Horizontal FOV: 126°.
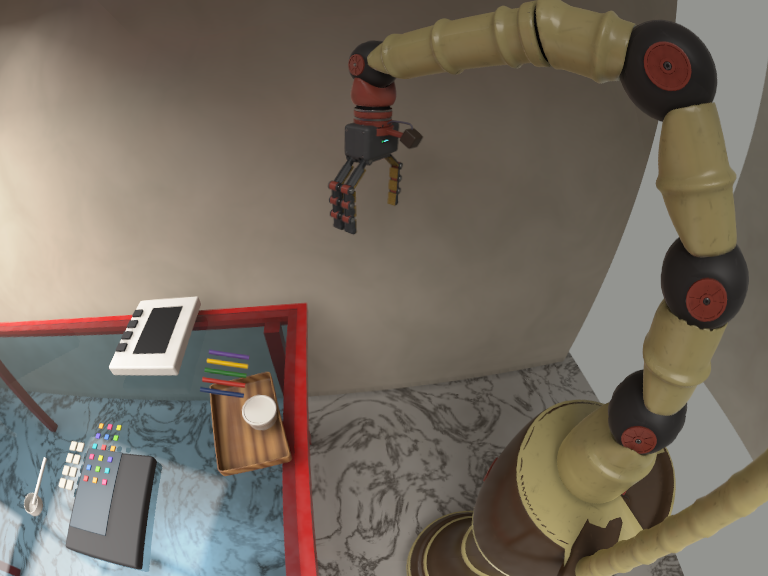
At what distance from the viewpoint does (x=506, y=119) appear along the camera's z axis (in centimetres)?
119.2

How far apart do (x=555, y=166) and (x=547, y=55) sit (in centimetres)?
125.1

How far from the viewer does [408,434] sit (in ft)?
6.16

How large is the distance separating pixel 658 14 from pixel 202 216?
224.2 cm

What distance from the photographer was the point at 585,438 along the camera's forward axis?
17.88 inches

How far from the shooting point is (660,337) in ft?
1.03

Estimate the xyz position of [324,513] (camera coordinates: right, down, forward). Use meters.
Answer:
(-0.300, 1.137, 1.483)

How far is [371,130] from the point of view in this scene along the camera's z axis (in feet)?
1.64

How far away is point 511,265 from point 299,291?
1035mm

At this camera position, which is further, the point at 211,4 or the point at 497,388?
the point at 497,388

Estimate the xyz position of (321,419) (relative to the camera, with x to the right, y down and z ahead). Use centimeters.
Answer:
(-37.0, 77.8, 193.6)

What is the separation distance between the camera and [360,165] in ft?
1.75

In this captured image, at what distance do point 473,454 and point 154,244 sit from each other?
6.368 ft

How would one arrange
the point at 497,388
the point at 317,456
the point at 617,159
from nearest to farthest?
the point at 617,159, the point at 317,456, the point at 497,388

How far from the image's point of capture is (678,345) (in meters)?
0.29

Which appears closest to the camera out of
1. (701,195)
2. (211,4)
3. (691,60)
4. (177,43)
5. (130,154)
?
(691,60)

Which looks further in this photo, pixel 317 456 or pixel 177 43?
pixel 317 456

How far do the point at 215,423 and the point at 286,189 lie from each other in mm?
860

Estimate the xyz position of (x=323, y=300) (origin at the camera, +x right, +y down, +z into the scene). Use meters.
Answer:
(-0.283, 0.058, 1.609)

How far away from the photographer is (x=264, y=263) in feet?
4.70

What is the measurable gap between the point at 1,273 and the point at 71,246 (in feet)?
2.38

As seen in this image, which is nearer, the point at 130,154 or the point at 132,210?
the point at 130,154

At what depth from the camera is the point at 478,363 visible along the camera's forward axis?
6.945 feet
